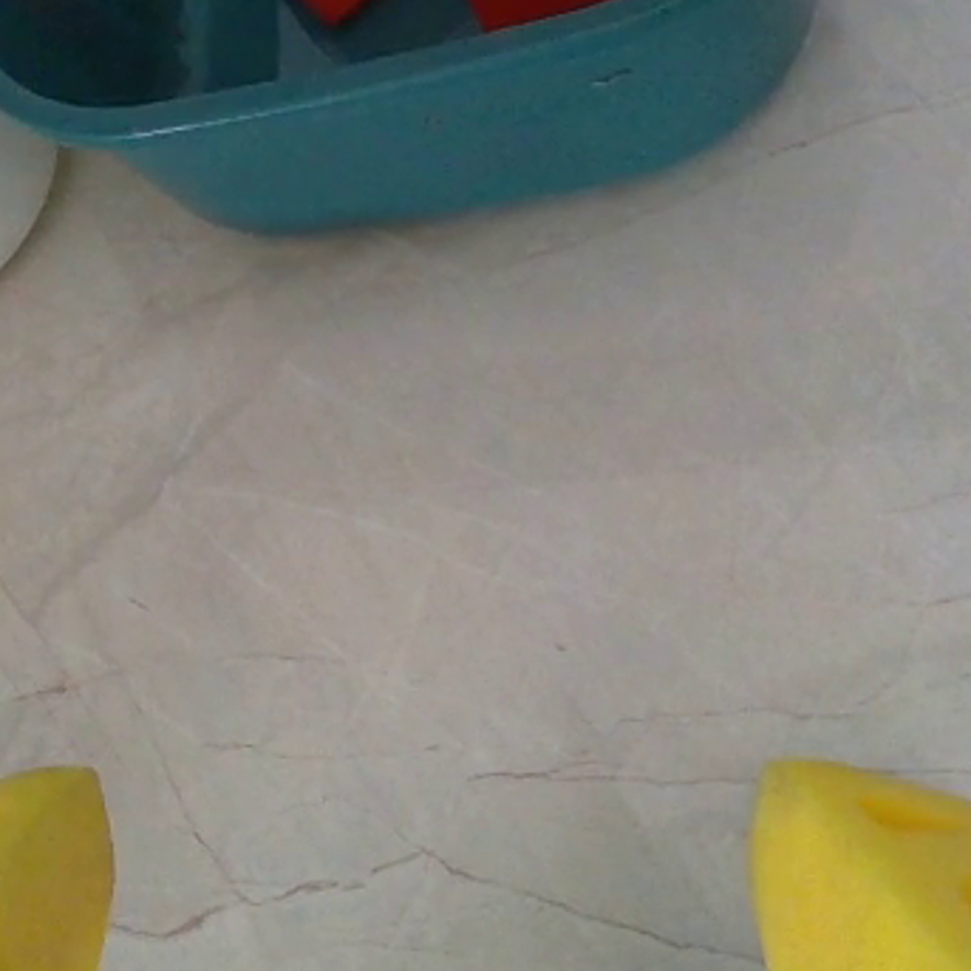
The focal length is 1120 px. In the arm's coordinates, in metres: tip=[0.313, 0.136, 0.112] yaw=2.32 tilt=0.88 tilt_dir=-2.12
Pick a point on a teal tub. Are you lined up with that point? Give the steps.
Teal tub: pixel (423, 145)
Where the gripper would land, going straight down: (619, 831)
Error right in the image ≈ -0.017 m
Error up in the image ≈ 0.108 m
Image right, in the arm's axes = (cos(yaw), sin(yaw)) = (cos(2.32), sin(2.32)) = (-0.681, 0.732)
Image up, in the arm's axes = (-sin(yaw), cos(yaw)) = (-0.732, -0.681)
Move = error right × image right + error up × image up = -0.017 × (-0.681, 0.732) + 0.108 × (-0.732, -0.681) = (-0.067, -0.086) m
Goal = tip + move = (0.313, 0.136) + (-0.067, -0.086) = (0.246, 0.050) m
Length of the move = √((-0.067)² + (-0.086)²) = 0.109 m
Lined up (within 0.02 m)? 0.109 ≥ 0.02, so no
